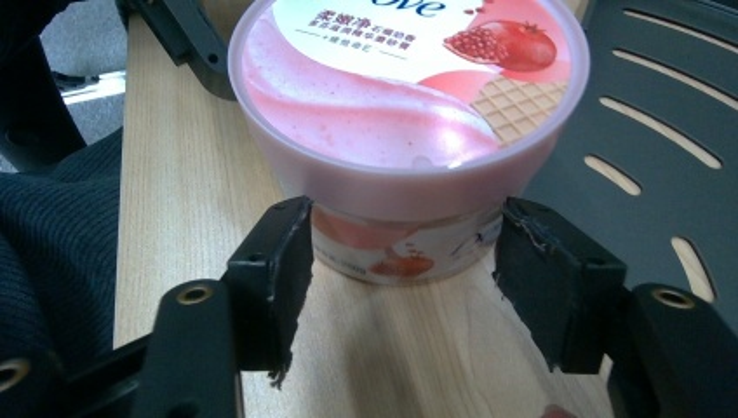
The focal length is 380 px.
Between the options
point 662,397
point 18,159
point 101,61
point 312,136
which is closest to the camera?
point 662,397

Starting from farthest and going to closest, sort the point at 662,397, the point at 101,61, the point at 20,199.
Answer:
the point at 101,61 > the point at 20,199 > the point at 662,397

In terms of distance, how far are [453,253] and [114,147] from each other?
223mm

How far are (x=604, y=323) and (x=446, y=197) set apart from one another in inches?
1.58

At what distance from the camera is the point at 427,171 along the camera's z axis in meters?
0.083

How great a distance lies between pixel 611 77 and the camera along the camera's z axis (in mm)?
191

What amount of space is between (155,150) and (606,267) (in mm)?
185

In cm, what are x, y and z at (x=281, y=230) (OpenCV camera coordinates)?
(-1.8, 0.5, 8.0)

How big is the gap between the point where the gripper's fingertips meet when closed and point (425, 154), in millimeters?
34

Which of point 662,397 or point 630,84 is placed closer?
point 662,397

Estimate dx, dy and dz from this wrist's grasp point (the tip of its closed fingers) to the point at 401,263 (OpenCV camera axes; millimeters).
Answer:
(2, 11, 8)

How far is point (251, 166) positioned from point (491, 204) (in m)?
0.118

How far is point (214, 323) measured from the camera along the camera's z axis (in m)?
0.060

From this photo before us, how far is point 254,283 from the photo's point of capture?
0.228 ft

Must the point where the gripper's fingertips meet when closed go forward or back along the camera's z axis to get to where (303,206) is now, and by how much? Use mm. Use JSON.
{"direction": "back", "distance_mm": 24}

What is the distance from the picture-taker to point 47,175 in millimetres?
231

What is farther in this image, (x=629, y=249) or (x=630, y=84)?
(x=630, y=84)

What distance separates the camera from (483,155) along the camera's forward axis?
0.084 metres

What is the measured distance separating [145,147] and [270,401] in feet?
0.433

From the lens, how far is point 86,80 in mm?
1159

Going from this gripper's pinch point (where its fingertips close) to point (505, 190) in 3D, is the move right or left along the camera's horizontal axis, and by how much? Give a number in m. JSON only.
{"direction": "right", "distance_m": 0.021}

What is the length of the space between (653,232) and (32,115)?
44.7cm

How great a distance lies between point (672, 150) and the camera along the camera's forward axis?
16.6 centimetres

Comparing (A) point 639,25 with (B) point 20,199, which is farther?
(A) point 639,25

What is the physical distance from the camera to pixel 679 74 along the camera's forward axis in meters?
0.191

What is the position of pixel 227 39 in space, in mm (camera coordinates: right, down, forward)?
(-83, -99, 220)

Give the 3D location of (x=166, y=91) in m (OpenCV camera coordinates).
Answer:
(-0.107, -0.062, 0.199)
